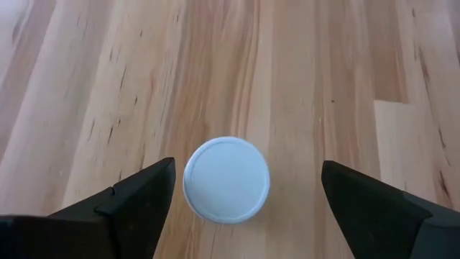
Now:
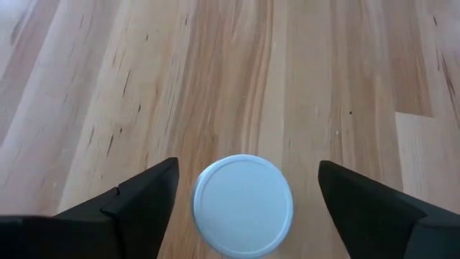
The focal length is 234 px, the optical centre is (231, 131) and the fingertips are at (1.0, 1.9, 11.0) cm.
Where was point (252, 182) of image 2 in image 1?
[235, 159]
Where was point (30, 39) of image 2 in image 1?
[31, 39]
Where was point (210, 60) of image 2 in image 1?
[201, 54]
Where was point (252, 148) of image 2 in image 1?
[241, 135]
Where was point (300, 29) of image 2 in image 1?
[286, 24]
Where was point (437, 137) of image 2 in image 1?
[412, 121]
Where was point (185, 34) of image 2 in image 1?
[176, 30]
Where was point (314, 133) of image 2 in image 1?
[298, 120]
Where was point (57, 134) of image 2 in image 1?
[60, 127]
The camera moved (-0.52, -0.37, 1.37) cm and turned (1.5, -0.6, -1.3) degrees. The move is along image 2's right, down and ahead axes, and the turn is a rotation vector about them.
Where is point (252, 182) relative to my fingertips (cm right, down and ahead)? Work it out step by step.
In image 1: (235, 159)
Lens distortion: small
Without the rotation = (235, 159) rotated by (-1.5, 0.6, 1.3) degrees = (237, 165)
Shift in y = 165 - 182 = -17 px
Pixels from centre = 165 - 131 = 34 px
Depth = (focal length * move down - pixels from centre * move ahead) / shift = (234 * (-0.37) - 34 * 1.37) / (-17) = (-86.58 - 46.58) / (-17) = -133.16 / (-17) = 7.8 cm
Right of the camera = (x - centre x) * depth / focal length = (252 - 231) * 7.8 / 234 = 0.7 cm
Down from the camera = (y - centre y) * depth / focal length = (182 - 131) * 7.8 / 234 = 1.7 cm
From the fingertips = (right, down, depth) - fingertips = (0.7, 1.7, 7.8) - (1.0, 1.9, 11.0) = (-0.3, -0.2, -3.2) cm
Between the fingers? maybe
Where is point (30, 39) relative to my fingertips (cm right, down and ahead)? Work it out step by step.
In image 1: (31, 39)
Lens distortion: small
Without the rotation = (31, 39) rotated by (-1.5, 0.6, 1.3) degrees = (39, 42)
Shift in x = 39 - 30 = 9 px, too small to triangulate
Depth by eye ≈ 16.4 cm
Right of the camera ≈ -14.3 cm
Down from the camera ≈ -6.5 cm
From the fingertips = (right, down, depth) - fingertips = (-14.3, -6.5, 16.4) - (1.0, 1.9, 11.0) = (-15.3, -8.4, 5.4) cm
Between the fingers? no
